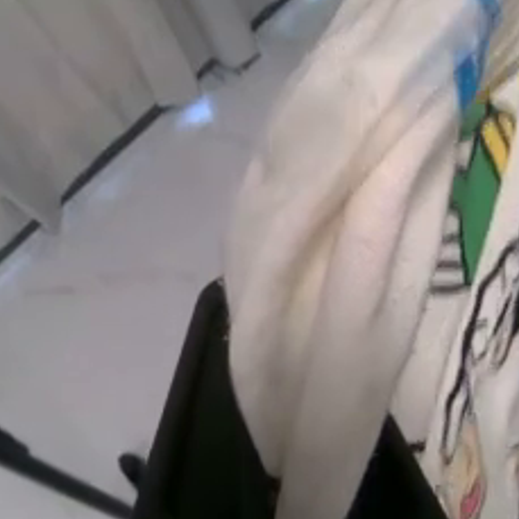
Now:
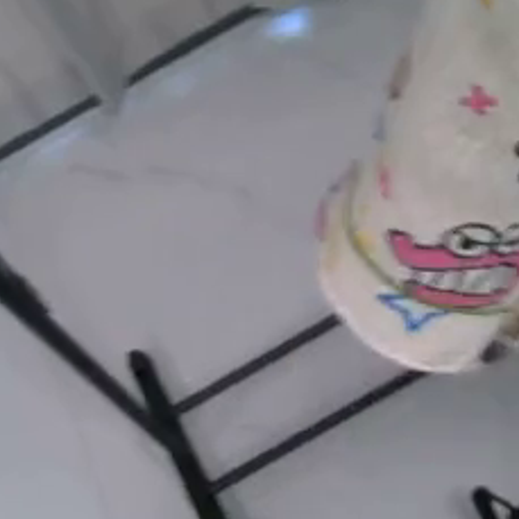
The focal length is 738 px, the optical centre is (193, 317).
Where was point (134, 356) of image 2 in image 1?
[125, 461]
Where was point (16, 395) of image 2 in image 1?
out of view
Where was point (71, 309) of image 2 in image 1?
[56, 427]
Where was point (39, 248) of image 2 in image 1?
[14, 376]
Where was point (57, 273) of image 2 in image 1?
[36, 395]
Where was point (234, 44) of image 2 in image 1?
[151, 142]
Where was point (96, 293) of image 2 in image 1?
[76, 406]
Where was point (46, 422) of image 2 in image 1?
out of view
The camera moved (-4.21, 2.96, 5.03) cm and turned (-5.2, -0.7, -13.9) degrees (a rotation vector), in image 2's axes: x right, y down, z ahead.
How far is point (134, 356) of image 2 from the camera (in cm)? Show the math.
Match in image 1: (125, 461)
Lens distortion: small
With the camera's turn undone = (125, 461) rotated by (5.2, 0.7, 13.9) degrees = (111, 374)
Shift in x = 111 - 134 = -23 px
Pixels from centre = 111 - 193 = -82 px
Depth = (focal length * move right - pixels from centre * move ahead) / shift = (738 * (-4.21) - (-82) * 5.03) / (-23) = (-3106.98 - (-412.46)) / (-23) = -2694.52 / (-23) = 117.2 cm
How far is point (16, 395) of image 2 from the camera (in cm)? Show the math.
Match in image 1: out of view, so can't triangulate
Depth: about 123.6 cm
